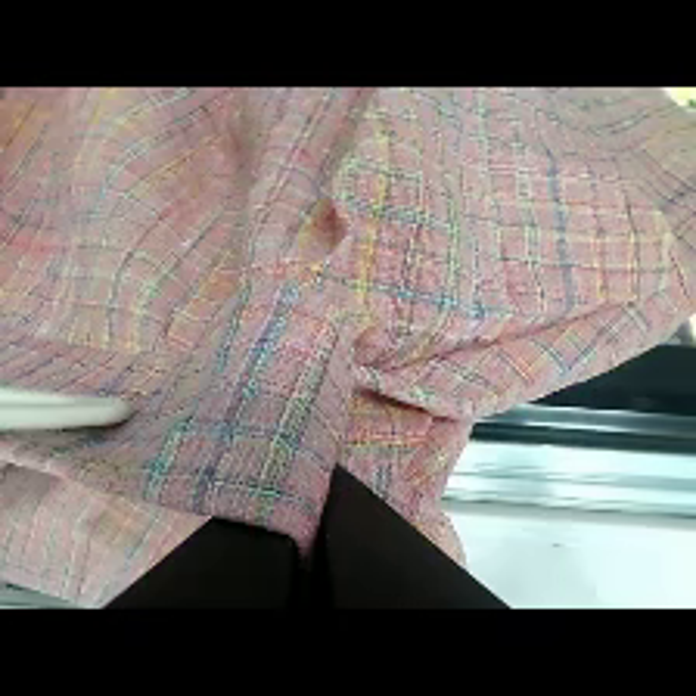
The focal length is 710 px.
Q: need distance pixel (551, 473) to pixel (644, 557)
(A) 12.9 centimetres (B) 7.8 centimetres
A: B
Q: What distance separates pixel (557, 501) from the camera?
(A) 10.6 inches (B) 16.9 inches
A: B
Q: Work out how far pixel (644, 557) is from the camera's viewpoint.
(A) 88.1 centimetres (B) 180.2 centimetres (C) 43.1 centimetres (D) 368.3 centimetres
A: C
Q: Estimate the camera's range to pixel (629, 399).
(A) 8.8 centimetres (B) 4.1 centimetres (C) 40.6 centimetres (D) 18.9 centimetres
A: C
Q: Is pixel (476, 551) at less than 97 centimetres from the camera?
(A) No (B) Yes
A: B
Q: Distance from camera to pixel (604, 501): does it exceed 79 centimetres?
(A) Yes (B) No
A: B
